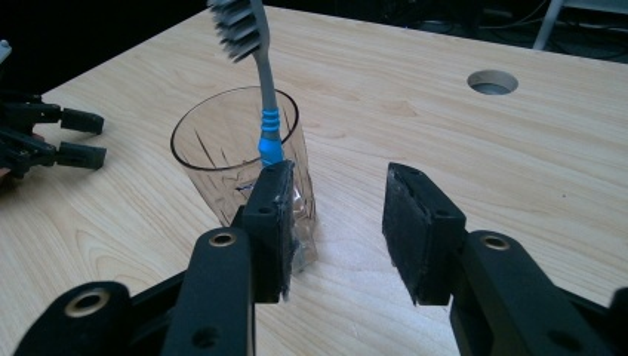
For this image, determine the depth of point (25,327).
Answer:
roughly 0.231 meters
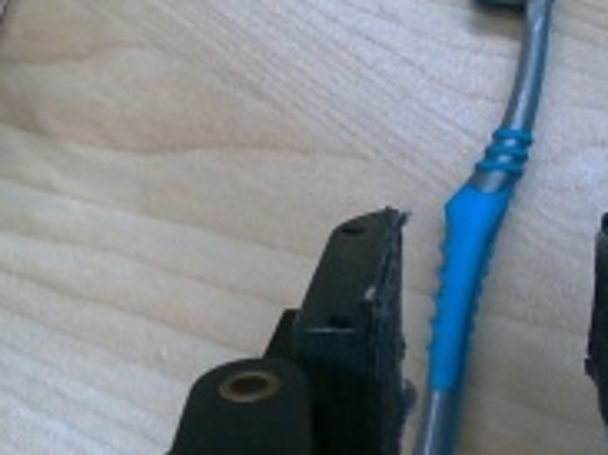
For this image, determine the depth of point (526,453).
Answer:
roughly 0.129 meters
